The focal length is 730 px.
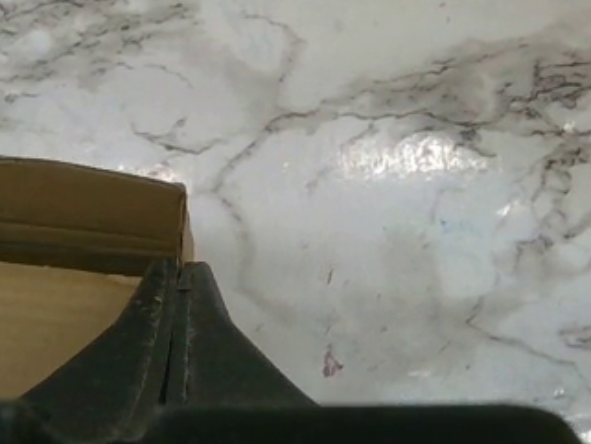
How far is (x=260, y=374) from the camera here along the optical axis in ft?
0.298

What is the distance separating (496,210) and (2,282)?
17.0cm

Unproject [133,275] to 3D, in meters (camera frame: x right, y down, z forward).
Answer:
(-0.042, 0.014, 0.187)

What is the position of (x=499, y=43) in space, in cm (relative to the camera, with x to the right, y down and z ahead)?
(7.4, -6.5, 26.9)

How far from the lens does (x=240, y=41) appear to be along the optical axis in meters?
0.268

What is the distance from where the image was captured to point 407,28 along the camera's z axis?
0.269 meters

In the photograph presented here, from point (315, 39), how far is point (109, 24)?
0.258ft

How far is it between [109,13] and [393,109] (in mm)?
113

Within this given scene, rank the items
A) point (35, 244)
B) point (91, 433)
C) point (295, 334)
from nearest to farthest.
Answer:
1. point (91, 433)
2. point (35, 244)
3. point (295, 334)

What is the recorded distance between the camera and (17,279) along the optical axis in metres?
0.186

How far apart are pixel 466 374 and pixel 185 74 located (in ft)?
0.484

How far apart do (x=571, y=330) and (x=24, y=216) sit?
0.622ft

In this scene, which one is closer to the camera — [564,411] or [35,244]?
[35,244]

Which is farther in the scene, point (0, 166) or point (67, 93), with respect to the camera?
point (67, 93)

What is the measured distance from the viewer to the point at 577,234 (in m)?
0.266

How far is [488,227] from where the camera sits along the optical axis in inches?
10.45

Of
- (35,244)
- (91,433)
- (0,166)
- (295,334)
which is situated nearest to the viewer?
(91,433)

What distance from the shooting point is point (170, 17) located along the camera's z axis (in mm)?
268

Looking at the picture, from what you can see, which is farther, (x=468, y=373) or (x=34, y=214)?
(x=468, y=373)

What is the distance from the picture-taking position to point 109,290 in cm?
18.6

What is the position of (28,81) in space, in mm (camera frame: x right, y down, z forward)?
(-102, -54, 266)

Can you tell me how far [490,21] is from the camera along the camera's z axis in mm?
270
